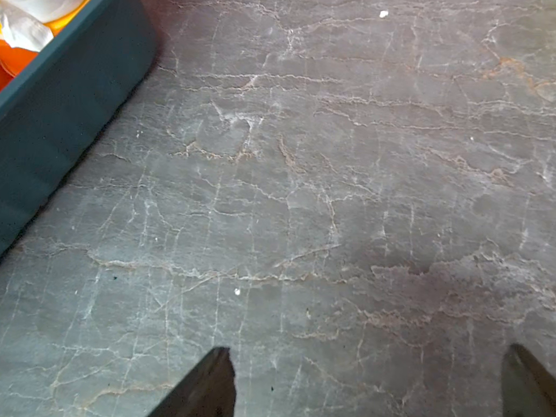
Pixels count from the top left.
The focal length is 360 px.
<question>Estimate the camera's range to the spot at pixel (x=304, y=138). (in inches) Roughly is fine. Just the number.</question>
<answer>9</answer>
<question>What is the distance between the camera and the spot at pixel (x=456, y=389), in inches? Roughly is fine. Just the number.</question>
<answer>7</answer>
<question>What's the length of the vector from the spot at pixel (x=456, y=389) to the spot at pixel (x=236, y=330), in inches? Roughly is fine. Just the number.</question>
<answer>4</answer>
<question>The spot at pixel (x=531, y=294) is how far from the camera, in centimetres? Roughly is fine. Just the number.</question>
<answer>17</answer>
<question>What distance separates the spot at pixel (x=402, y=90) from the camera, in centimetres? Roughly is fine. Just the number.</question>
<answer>22</answer>
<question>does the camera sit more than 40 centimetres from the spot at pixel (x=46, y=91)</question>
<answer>No.</answer>
